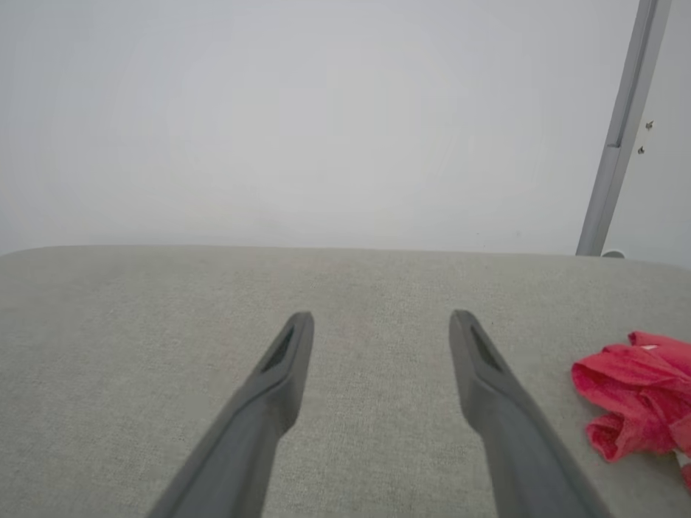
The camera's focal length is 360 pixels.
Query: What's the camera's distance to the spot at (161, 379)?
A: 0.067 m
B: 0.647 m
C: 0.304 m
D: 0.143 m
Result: C
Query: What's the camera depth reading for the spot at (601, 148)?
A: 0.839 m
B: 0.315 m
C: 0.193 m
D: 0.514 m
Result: D
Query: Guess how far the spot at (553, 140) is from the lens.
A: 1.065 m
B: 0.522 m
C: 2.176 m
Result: B
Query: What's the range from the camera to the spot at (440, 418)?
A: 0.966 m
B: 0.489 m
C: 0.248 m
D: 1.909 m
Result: C
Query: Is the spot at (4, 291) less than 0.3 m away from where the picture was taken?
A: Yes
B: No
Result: B
